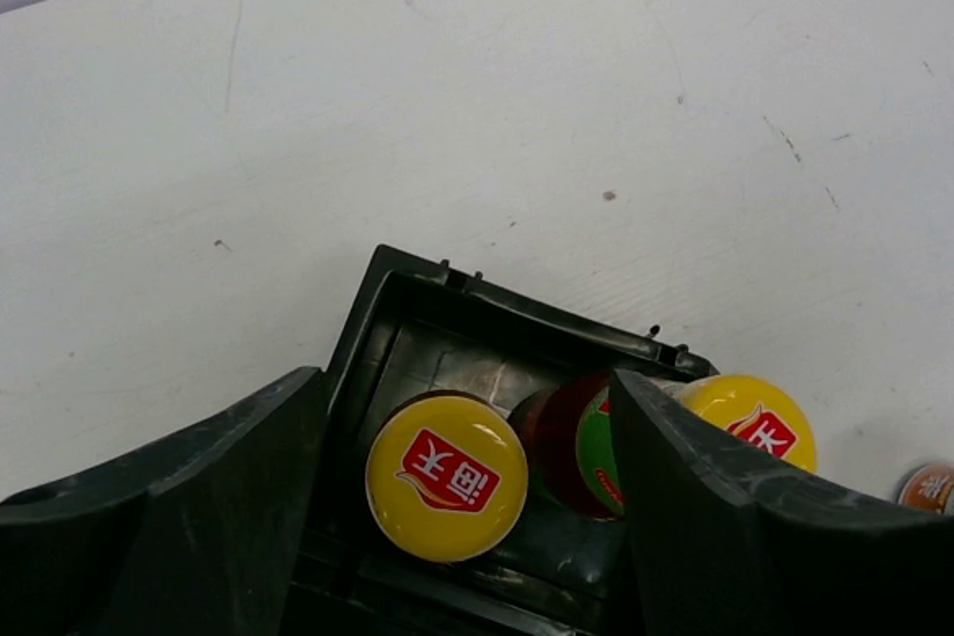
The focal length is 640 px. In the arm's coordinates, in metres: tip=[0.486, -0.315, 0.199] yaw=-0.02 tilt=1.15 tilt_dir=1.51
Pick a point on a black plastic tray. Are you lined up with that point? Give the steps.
Black plastic tray: at (535, 617)
Where the gripper would land if lowered vertically: (447, 437)
Offset right in the picture ≈ 0.032 m
Offset up in the picture ≈ -0.068 m
Picture right, in the arm's axes = (cos(yaw), sin(yaw)) = (cos(-0.02), sin(-0.02)) = (1.000, -0.020)
Picture up, in the arm's axes = (-sin(yaw), cos(yaw)) = (0.020, 1.000)
Move = offset right · picture right + offset up · picture up = 0.032 · (1.000, -0.020) + (-0.068) · (0.020, 1.000) = (0.031, -0.069) m
New position = tip + move = (0.486, -0.315) + (0.031, -0.069) = (0.517, -0.384) m
Distance to move = √(0.031² + (-0.069)²) = 0.076 m
Lined up (within 0.02 m)? 0.076 ≥ 0.02, so no
